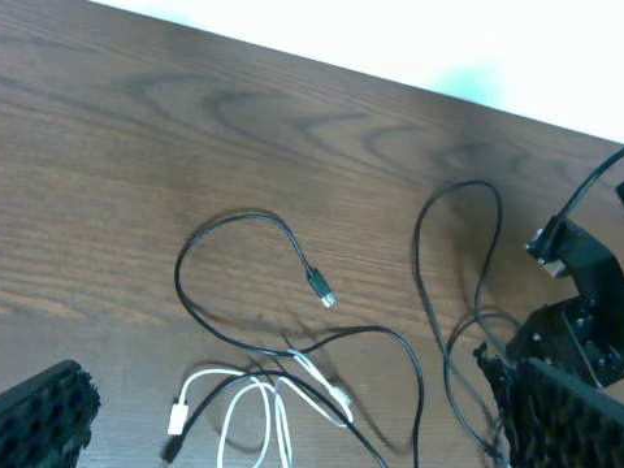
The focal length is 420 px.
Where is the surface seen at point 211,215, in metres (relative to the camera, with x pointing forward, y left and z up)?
(0.455, 0.109, 0.020)

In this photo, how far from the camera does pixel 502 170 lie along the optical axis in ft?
2.058

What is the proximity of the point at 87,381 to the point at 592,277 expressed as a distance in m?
0.378

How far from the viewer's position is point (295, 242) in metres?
0.481

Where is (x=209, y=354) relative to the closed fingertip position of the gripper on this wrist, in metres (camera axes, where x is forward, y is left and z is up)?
(0.323, 0.099, -0.086)

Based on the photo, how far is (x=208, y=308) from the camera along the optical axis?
429mm

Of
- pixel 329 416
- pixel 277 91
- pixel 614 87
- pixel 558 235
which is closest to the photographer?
pixel 558 235

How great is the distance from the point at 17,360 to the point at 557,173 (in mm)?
741

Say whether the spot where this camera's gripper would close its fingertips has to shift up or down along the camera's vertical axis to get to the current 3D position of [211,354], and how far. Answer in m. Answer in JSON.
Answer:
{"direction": "down", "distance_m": 0.086}

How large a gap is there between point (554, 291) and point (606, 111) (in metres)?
0.297

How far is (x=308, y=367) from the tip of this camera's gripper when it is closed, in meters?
0.370

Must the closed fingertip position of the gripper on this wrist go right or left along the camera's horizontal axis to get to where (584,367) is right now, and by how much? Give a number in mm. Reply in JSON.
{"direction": "right", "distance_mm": 208}

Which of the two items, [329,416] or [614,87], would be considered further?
[614,87]

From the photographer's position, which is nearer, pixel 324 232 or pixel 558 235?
pixel 558 235

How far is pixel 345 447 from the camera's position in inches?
17.38

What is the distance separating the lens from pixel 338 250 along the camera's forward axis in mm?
499

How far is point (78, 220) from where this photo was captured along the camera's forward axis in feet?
1.334

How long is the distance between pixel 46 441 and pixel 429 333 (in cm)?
48.1

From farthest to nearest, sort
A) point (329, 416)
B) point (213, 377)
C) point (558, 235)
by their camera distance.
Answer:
point (329, 416) → point (213, 377) → point (558, 235)

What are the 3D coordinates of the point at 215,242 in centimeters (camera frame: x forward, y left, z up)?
(44.9, 10.4, -0.9)

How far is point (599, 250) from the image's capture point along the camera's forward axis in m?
0.355

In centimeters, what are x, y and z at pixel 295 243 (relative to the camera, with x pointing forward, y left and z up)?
(48.0, 1.9, -1.1)

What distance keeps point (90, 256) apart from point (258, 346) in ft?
0.617

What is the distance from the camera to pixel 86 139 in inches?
16.90

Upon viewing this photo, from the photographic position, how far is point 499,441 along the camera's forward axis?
0.508 metres

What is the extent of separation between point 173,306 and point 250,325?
80 mm

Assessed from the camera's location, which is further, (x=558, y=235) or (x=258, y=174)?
(x=258, y=174)
